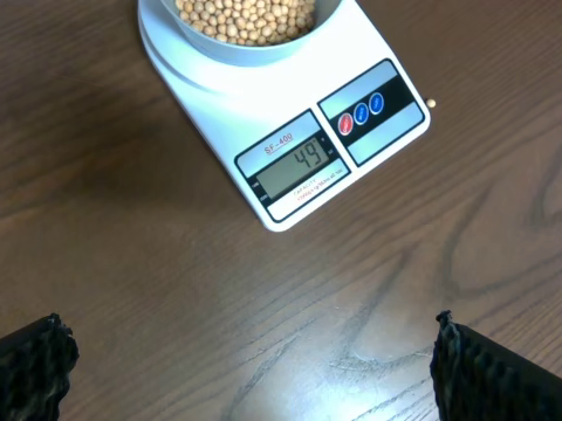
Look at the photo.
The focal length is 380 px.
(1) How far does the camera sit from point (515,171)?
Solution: About 316mm.
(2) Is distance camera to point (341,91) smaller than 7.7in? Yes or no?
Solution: No.
